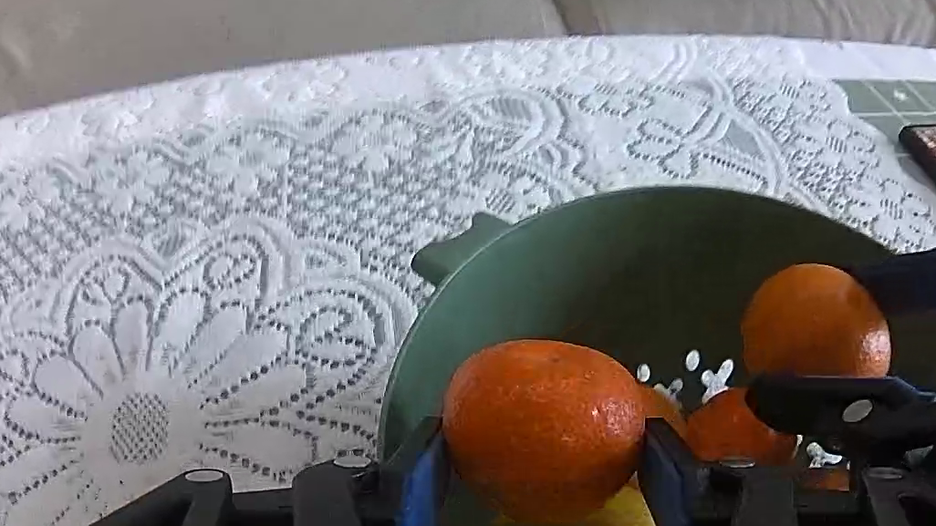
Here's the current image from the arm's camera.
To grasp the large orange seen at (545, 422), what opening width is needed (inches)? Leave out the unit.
1.6

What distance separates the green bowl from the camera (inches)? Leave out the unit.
9.6

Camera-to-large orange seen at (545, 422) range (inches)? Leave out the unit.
5.2

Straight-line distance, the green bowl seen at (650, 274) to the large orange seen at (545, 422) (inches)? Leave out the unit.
4.7

